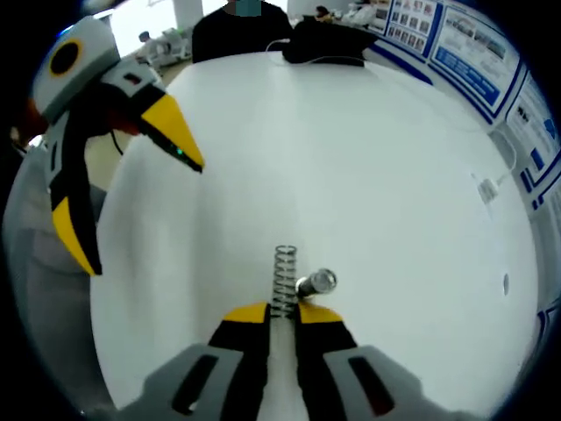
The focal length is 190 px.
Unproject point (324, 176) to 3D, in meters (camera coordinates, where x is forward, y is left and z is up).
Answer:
(0.171, -0.039, 0.038)

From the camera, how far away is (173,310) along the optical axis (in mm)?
114

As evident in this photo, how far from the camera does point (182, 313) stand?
0.11 m

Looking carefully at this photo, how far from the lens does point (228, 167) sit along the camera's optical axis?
6.80 inches

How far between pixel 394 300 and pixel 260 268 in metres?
0.11

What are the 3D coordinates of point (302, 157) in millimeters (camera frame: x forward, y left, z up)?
(181, -20, 60)

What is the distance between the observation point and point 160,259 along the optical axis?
0.13m

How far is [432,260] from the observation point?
13.5cm

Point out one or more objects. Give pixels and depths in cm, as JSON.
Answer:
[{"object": "spring", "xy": [283, 270], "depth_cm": 12.8}]

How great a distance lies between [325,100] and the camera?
23.7 centimetres

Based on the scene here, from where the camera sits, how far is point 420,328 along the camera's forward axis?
0.354ft

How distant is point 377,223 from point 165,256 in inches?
7.44

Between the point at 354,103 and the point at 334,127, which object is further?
the point at 354,103

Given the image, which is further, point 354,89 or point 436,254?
point 354,89

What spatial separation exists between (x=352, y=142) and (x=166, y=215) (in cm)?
21.6

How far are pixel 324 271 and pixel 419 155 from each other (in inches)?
9.33

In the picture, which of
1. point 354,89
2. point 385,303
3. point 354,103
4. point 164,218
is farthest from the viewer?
point 354,89

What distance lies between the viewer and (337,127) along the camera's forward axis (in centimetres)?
20.6
